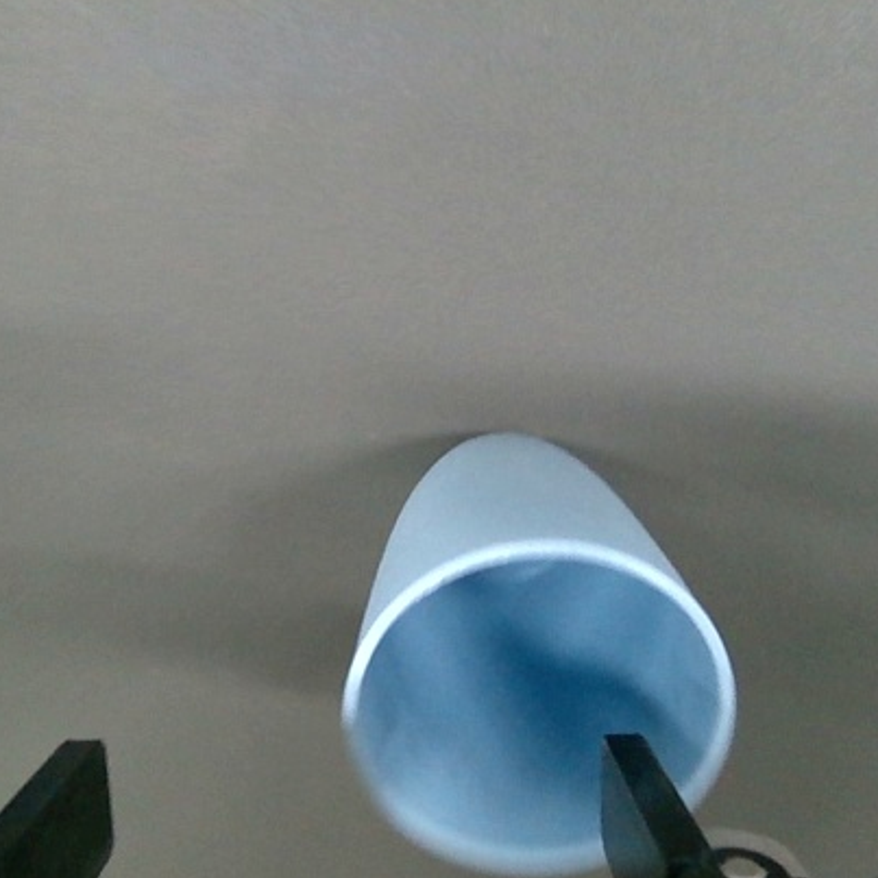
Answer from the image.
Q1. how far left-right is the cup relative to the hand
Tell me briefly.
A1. From here, 1.1 inches right.

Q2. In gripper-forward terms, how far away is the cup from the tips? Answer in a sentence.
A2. It's 1.3 inches.

